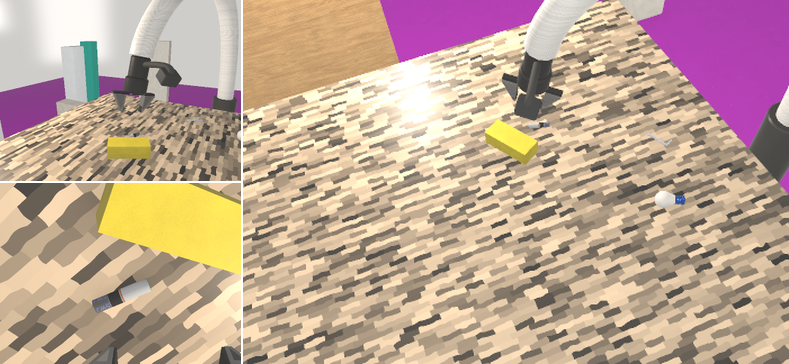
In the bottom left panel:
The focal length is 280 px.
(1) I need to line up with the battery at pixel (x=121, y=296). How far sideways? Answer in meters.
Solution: 0.030 meters left
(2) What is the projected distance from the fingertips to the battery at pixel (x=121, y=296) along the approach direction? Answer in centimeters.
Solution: About 7.4 centimeters
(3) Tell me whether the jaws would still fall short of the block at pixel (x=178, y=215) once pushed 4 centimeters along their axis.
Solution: Yep
